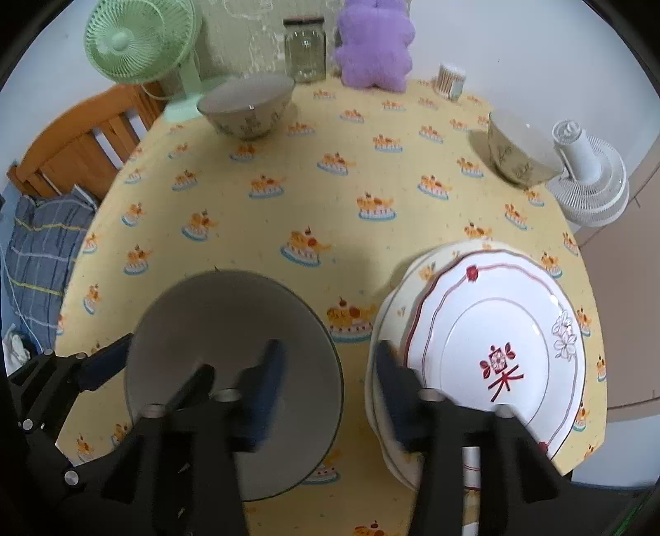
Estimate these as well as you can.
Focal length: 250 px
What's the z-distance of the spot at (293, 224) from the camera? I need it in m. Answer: ~0.228 metres
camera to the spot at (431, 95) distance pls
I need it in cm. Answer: ~35.6 centimetres
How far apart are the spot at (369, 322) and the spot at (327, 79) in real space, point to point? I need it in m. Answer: ~0.453 metres
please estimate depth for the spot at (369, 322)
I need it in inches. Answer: ~7.6 inches
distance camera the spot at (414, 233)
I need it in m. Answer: ~0.225 metres
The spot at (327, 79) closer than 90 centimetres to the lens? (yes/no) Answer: yes
